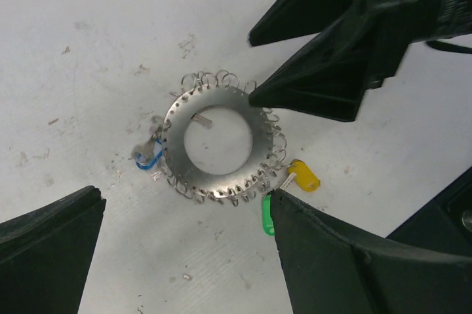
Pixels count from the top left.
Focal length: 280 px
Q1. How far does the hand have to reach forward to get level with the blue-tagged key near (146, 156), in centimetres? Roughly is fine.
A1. 14

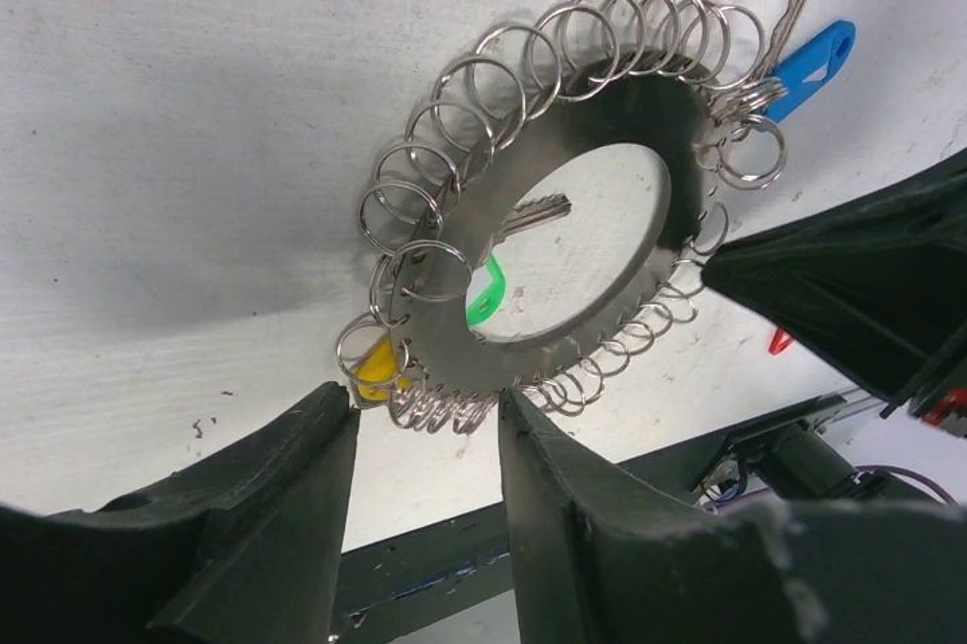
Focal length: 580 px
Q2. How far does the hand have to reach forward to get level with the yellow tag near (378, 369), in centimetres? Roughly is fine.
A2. 3

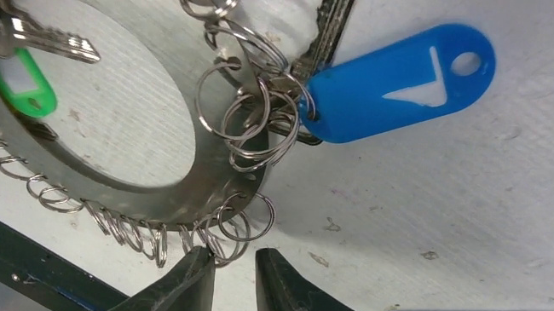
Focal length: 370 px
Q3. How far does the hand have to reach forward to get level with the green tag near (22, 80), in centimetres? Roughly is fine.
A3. 5

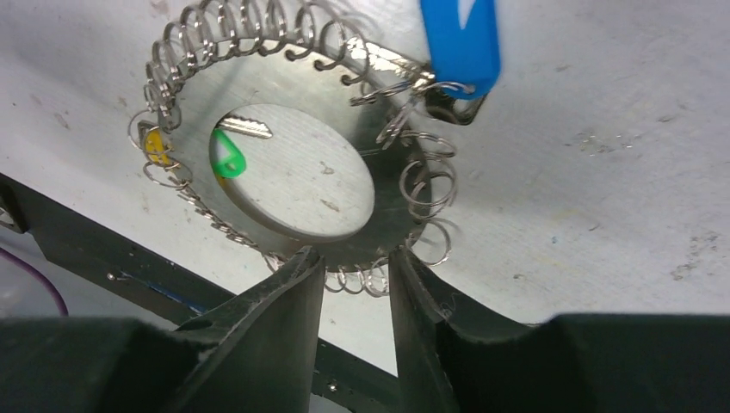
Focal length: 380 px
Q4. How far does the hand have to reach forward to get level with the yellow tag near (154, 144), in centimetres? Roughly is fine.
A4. 7

